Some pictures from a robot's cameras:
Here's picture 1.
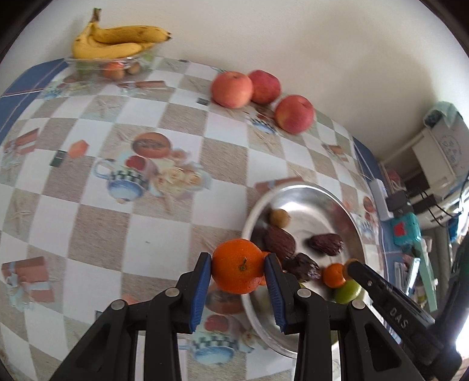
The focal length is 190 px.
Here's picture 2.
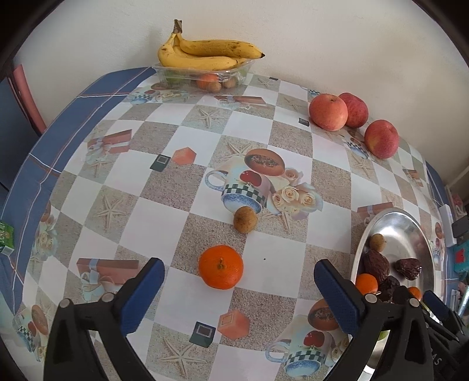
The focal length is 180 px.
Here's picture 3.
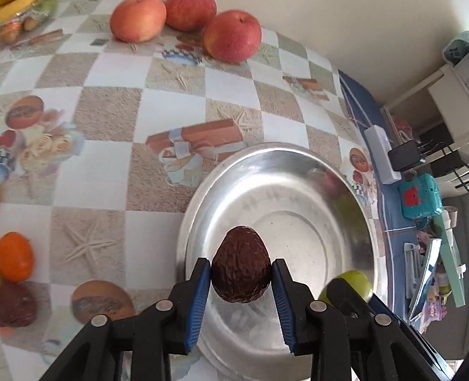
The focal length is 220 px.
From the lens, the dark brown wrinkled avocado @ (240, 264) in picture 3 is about 11.2 centimetres away.
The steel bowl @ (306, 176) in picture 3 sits 23.2 centimetres from the camera.
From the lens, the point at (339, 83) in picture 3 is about 38.6 centimetres away.
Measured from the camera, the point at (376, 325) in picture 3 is 5.9 centimetres away.
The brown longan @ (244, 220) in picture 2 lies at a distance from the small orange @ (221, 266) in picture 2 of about 5.2 centimetres.
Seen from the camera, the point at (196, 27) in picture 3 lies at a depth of 25.6 centimetres.
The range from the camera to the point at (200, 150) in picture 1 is 23.9 centimetres.
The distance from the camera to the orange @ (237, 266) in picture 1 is 11.0 centimetres.
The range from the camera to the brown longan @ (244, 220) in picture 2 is 17.2 centimetres.
